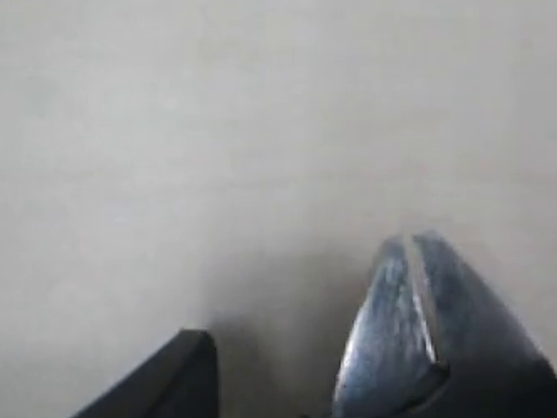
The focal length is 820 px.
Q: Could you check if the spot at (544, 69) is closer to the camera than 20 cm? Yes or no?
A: yes
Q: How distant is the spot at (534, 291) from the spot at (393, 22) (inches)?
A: 1.9 in
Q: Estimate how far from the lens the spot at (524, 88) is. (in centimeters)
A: 13.0 cm
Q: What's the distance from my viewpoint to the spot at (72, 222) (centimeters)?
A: 13.5 cm
